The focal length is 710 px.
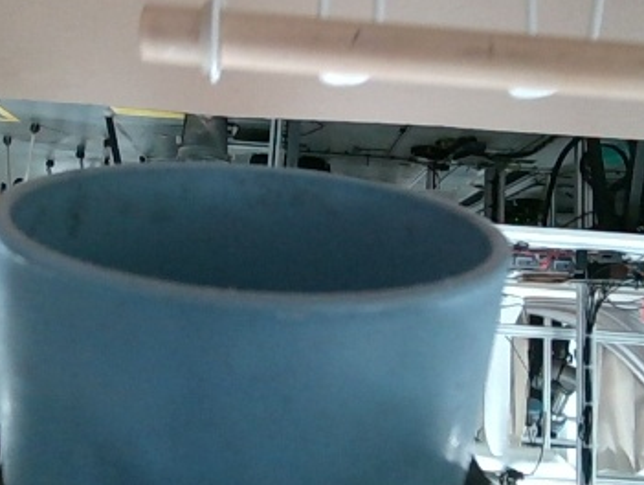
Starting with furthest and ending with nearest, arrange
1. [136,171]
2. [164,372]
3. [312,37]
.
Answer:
1. [312,37]
2. [136,171]
3. [164,372]

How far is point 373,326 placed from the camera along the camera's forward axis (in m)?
0.08

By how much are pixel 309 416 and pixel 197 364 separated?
14 millimetres

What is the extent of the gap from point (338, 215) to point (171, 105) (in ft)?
2.42

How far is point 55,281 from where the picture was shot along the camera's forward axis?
78 millimetres

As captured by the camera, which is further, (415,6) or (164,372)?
(415,6)

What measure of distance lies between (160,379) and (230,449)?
1.1 centimetres

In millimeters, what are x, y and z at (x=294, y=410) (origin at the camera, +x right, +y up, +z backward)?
(-3, -18, -79)

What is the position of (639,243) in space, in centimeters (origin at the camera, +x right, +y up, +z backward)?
(90.3, 0.0, -206.4)

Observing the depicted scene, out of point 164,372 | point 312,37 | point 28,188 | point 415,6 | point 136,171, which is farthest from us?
point 415,6

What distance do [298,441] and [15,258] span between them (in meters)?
0.04

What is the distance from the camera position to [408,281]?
0.441 ft

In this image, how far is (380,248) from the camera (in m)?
0.14

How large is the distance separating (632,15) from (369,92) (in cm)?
28.6

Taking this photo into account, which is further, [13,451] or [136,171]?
[136,171]

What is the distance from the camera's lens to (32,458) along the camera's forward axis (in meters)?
0.09

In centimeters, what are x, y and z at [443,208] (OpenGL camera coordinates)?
(2.2, 0.6, -12.9)

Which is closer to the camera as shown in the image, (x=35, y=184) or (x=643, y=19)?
(x=35, y=184)

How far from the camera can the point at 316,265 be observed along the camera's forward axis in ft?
0.47

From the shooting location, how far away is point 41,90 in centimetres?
80.4

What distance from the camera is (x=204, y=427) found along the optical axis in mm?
79

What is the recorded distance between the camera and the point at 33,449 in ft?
0.29
